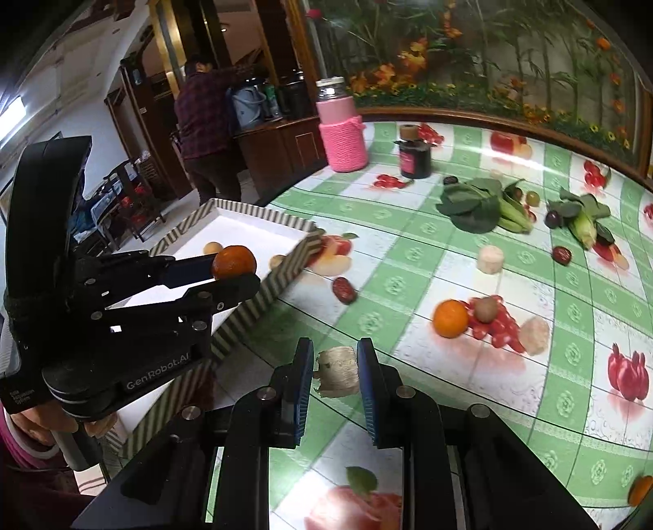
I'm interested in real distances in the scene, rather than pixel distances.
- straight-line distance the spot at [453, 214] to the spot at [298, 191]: 26.5 centimeters
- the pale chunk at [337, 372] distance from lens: 11.4 centimeters
